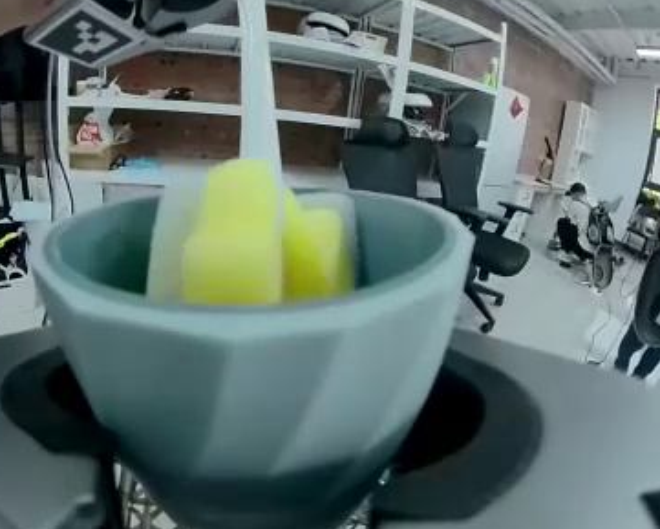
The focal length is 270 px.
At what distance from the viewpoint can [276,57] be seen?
161.0 centimetres

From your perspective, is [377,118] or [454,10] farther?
[454,10]

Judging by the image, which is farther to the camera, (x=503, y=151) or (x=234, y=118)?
(x=503, y=151)

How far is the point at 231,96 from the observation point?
1.686 m

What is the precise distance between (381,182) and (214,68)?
1.447m

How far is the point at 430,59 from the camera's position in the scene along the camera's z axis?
82.59 inches

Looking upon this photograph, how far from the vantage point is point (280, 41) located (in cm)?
111.1

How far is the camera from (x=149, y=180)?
1262mm

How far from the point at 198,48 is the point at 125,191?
125.7cm

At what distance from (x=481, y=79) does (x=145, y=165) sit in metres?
3.276

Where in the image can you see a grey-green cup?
[249, 352]

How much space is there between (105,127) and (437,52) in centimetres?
283.3

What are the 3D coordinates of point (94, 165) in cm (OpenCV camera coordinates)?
(-132.0, -48.8, 112.5)

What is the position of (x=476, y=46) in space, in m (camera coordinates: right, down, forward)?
(1.658, -2.074, 2.214)

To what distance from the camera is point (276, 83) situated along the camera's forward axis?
1755mm

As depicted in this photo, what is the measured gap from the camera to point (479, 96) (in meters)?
2.003

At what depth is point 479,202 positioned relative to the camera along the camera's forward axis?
233.6 centimetres
